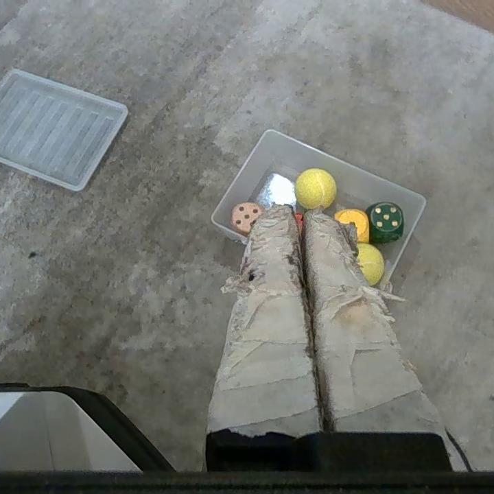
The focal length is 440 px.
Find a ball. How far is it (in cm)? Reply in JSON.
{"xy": [315, 182], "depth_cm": 66.6}
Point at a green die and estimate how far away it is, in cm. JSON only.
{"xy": [385, 213], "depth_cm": 64.7}
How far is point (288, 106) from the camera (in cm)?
78.4
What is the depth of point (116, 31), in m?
0.873
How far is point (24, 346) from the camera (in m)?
0.681
